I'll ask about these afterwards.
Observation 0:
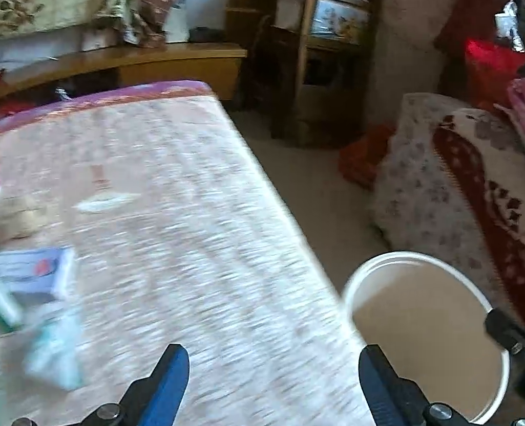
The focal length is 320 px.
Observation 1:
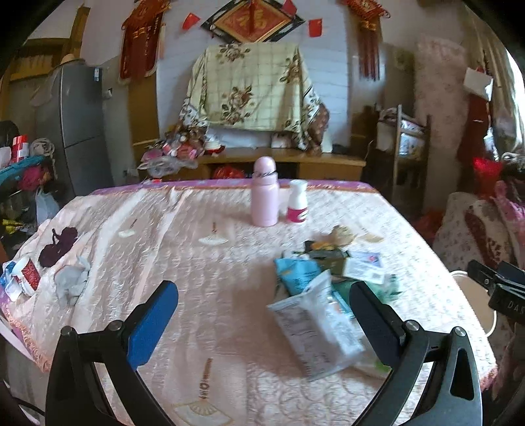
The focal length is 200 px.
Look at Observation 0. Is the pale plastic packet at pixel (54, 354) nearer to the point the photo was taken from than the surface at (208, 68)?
Yes.
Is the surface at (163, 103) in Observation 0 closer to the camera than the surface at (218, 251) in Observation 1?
No.
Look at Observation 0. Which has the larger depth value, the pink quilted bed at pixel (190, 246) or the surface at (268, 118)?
The surface at (268, 118).
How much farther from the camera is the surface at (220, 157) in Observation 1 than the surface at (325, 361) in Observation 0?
124.5 centimetres.
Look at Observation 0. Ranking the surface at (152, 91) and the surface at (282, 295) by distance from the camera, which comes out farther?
The surface at (152, 91).
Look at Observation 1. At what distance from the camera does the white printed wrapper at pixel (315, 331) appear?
19.0 centimetres.
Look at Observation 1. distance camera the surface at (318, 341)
18.7 centimetres.
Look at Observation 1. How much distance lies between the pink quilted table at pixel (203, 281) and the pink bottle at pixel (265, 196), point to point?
23.4 centimetres.
